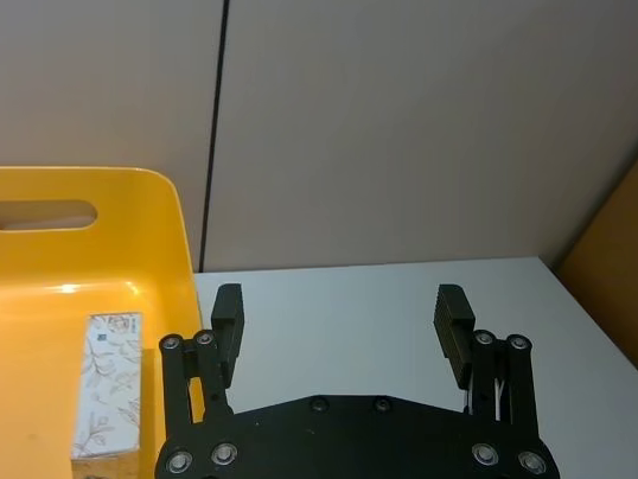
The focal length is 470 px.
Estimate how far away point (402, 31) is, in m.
0.350
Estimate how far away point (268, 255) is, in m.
0.465
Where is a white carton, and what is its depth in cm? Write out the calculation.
Pixel: (106, 432)
Edge pixels: (78, 401), (139, 402)
Apparent size = √((139 - 78)² + (402 - 401)²) = 61 px
Real size ≈ 3.4 cm
Distance = focal length × real size / apparent size = 470 × 3.4 / 61 = 26.2 cm
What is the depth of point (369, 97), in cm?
38.0
